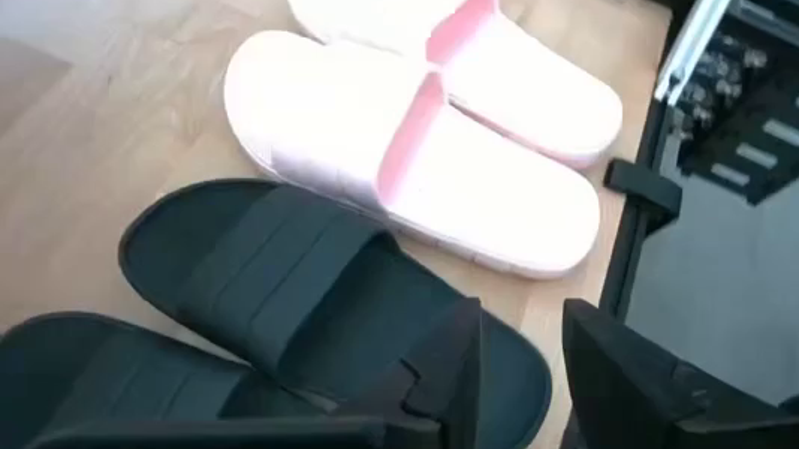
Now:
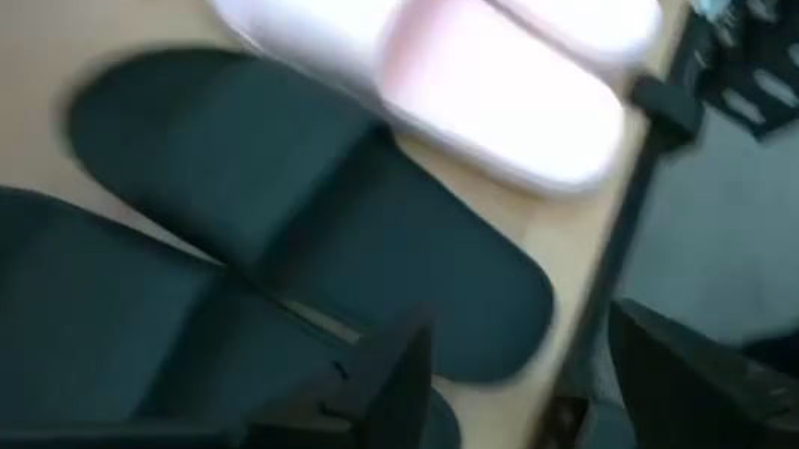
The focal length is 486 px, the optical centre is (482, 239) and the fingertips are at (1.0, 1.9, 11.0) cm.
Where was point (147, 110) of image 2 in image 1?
[188, 236]
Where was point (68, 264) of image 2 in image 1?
[124, 375]
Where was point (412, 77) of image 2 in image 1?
[407, 187]
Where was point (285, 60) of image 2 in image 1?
[299, 184]
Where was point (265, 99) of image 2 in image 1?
[284, 220]
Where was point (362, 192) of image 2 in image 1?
[370, 292]
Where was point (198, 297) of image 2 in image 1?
[231, 394]
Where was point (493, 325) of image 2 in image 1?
[494, 408]
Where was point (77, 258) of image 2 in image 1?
[131, 369]
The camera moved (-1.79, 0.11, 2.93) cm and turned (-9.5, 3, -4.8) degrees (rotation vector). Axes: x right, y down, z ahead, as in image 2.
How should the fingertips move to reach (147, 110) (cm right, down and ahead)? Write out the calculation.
Match in image 1: (188, 236)
Lens distortion: small, but the point shifts too little to triangulate reliably
Estimated depth ≈ 21.0 cm
Right of the camera ≈ -14.7 cm
Down from the camera ≈ -5.7 cm
Offset = (right, down, depth) - fingertips = (-14.7, -5.7, 21.0) - (1.0, 1.9, 11.0) = (-15.7, -7.6, 10.0) cm
Between the fingers? no
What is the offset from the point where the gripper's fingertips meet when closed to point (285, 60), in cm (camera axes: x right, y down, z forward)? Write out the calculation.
Match in image 1: (299, 184)
Lens distortion: small
With the camera's turn undone = (299, 184) rotated by (9.5, -3, 4.8) degrees = (271, 81)
Shift in y = 81 - 60 = 21 px
Pixels from centre = 81 - 239 = -158 px
Depth = (focal length × move down - pixels from centre × move ahead) / shift = (486 × 0.11 - (-158) × 2.93) / 21 = (53.46 - (-462.94)) / 21 = 516.4 / 21 = 24.6 cm
Right of the camera = (x - centre x) × depth / focal length = (285 - 482) × 24.6 / 486 = -10.0 cm
Down from the camera = (y - centre y) × depth / focal length = (60 - 239) × 24.6 / 486 = -9.1 cm
Offset = (right, down, depth) - fingertips = (-10.0, -9.1, 24.6) - (1.0, 1.9, 11.0) = (-11.0, -11.0, 13.6) cm
Between the fingers? no
